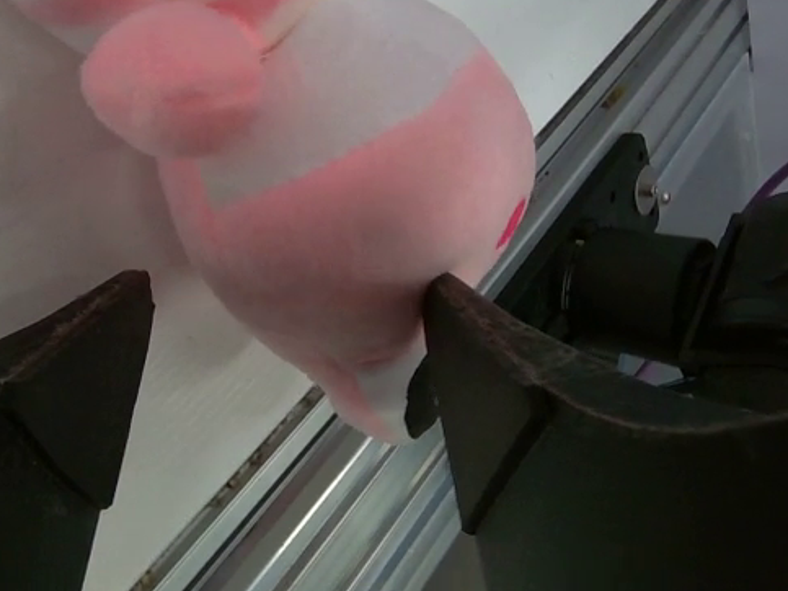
sideways offset the pink toy vs gripper
(in inches) Reply in plain English.
It's 0.5 in right.
